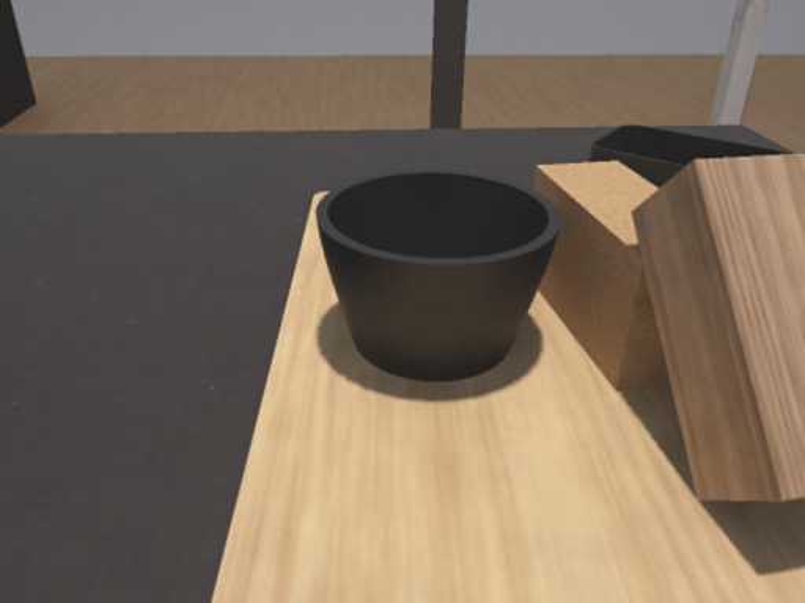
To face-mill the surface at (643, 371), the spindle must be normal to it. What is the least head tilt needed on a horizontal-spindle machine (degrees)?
0
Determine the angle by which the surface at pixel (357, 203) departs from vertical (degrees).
9
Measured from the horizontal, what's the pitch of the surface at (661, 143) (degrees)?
90
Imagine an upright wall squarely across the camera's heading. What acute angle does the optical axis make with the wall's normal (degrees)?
30
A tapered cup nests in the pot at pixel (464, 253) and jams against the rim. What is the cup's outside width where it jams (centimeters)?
9
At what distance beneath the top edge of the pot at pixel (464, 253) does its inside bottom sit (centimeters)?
6
